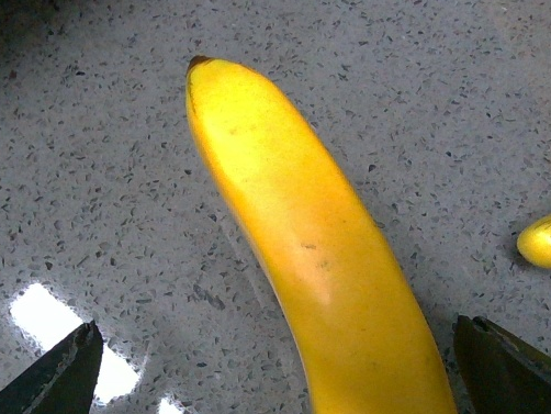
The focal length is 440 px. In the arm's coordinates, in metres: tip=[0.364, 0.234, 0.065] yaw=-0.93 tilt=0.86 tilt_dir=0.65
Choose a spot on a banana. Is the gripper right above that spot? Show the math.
Banana: at (317, 260)
Where the gripper would land: (254, 345)
Gap right in the picture ≈ 0.013 m
Gap up in the picture ≈ 0.018 m
Picture right, in the arm's axes = (cos(yaw), sin(yaw)) = (cos(-0.93), sin(-0.93)) = (0.598, -0.802)
Picture up, in the arm's axes = (-sin(yaw), cos(yaw)) = (0.802, 0.598)
Move = gap right × picture right + gap up × picture up = 0.013 × (0.598, -0.802) + 0.018 × (0.802, 0.598) = (0.022, 0.000) m
New position = tip + move = (0.364, 0.234) + (0.022, 0.000) = (0.386, 0.234) m
Distance to move = √(0.022² + 0.000²) = 0.022 m
Lined up (within 0.02 m)? 0.022 ≥ 0.02, so no
